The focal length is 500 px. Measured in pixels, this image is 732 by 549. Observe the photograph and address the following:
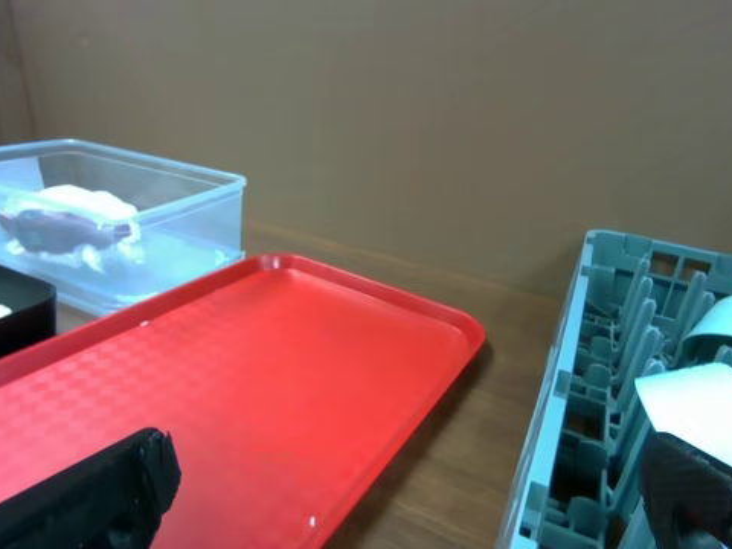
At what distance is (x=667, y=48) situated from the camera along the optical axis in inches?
18.22

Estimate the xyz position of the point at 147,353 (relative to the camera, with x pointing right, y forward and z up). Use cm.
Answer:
(-18.9, 44.6, -6.8)

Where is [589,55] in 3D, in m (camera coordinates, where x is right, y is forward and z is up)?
(0.234, 0.498, 0.230)

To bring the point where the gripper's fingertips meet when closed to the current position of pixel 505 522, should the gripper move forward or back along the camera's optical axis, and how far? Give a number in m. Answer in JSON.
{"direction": "forward", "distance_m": 0.194}

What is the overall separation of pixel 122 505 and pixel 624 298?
56.9 cm

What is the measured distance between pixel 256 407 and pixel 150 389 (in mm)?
87

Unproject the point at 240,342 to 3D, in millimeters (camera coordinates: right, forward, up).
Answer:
(-115, 468, -63)

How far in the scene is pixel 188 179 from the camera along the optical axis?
0.64m

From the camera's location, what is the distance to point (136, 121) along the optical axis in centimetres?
84.0

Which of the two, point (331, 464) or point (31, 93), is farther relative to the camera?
point (31, 93)

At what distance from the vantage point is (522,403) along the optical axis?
1.357ft

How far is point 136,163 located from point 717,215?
2.282ft

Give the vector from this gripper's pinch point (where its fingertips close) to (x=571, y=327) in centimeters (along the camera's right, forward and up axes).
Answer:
(13.4, 23.6, -0.2)

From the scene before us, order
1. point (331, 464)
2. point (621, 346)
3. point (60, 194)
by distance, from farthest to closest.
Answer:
1. point (60, 194)
2. point (621, 346)
3. point (331, 464)

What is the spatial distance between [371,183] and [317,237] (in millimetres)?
122

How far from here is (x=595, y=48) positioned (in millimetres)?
492

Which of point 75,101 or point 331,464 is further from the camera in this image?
point 75,101

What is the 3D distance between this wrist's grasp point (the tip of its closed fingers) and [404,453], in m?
0.28

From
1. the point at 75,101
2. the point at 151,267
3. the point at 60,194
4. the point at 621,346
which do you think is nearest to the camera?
the point at 621,346

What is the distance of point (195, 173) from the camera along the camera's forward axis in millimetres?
625

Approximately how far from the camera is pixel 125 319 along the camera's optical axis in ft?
1.57

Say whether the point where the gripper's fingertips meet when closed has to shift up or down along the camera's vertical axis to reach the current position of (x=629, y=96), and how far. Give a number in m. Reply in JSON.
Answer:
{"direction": "up", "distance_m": 0.220}

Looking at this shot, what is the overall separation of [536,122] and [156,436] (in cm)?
54.6

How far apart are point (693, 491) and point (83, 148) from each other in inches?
31.18

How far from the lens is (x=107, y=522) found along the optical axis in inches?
3.14

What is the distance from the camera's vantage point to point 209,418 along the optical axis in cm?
37.6
